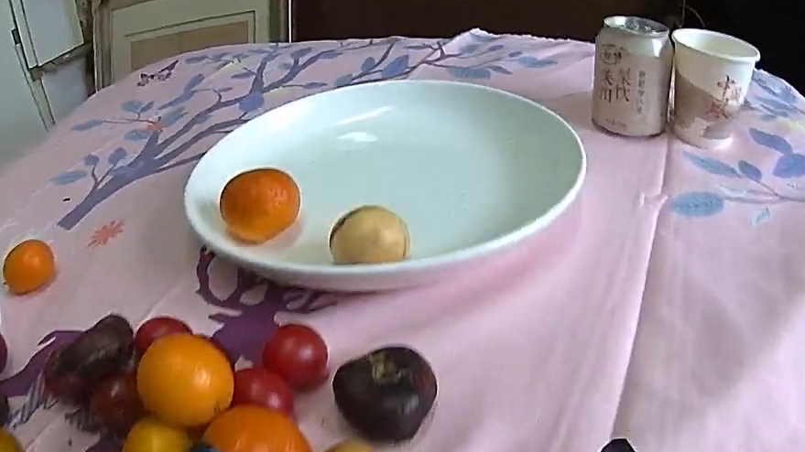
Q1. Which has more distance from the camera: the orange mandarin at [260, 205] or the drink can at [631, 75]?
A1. drink can

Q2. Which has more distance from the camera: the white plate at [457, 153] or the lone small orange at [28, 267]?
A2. white plate

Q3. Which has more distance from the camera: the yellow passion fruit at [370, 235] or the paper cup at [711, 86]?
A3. paper cup

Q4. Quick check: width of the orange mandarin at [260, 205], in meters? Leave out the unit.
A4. 0.047

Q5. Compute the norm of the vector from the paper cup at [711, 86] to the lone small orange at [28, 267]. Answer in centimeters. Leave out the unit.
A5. 50.9

